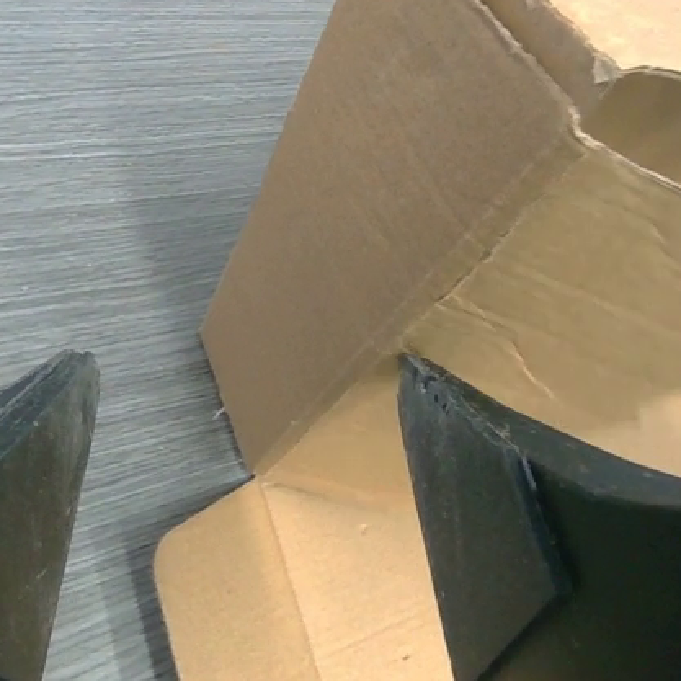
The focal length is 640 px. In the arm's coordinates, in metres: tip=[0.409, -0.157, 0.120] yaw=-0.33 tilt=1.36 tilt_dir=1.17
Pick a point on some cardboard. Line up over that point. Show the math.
Cardboard: at (498, 198)
Spot straight below the gripper: (166, 462)
Error right in the image ≈ 0.023 m
Error up in the image ≈ 0.009 m
Image right, in the arm's axes = (cos(yaw), sin(yaw)) = (cos(-0.33), sin(-0.33)) = (0.946, -0.324)
Image up, in the arm's axes = (-sin(yaw), cos(yaw)) = (0.324, 0.946)
Move = error right × image right + error up × image up = 0.023 × (0.946, -0.324) + 0.009 × (0.324, 0.946) = (0.025, 0.001) m
Target = tip + move = (0.409, -0.157) + (0.025, 0.001) = (0.434, -0.156) m
Distance to move = √(0.025² + 0.001²) = 0.025 m
Lined up before moving (within 0.02 m)? 0.025 ≥ 0.02, so no
